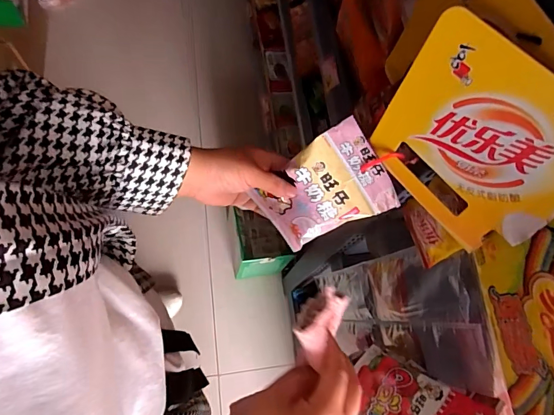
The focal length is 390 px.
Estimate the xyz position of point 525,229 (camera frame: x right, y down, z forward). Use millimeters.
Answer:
(197, 17, 309)

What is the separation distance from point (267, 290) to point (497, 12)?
1.158m

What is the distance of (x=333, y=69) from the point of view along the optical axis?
785mm

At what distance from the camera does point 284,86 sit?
1486 mm

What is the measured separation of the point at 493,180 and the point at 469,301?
141 millimetres

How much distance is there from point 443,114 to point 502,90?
51mm

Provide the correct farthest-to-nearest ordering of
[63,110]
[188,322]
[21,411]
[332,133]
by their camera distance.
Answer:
[188,322]
[332,133]
[63,110]
[21,411]

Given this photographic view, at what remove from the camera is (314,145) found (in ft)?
1.397

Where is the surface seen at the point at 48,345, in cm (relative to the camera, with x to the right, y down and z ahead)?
(-11.8, 7.2, 20.1)

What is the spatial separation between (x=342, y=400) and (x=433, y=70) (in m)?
0.282

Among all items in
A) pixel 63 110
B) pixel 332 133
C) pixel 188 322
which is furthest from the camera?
pixel 188 322

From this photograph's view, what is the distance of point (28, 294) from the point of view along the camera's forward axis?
0.648 feet

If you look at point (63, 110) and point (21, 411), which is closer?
point (21, 411)

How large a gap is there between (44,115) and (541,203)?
403 mm

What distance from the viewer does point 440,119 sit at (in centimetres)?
32.9

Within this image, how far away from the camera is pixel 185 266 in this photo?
1.405 metres

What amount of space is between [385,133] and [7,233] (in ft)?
1.047

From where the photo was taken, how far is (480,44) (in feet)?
0.911

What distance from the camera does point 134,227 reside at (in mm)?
1398

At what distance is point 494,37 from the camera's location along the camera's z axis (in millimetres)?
270

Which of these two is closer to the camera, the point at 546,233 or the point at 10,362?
the point at 10,362

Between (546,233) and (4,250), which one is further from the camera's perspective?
(546,233)

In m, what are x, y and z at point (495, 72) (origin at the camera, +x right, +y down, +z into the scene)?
(0.156, -0.097, 0.279)
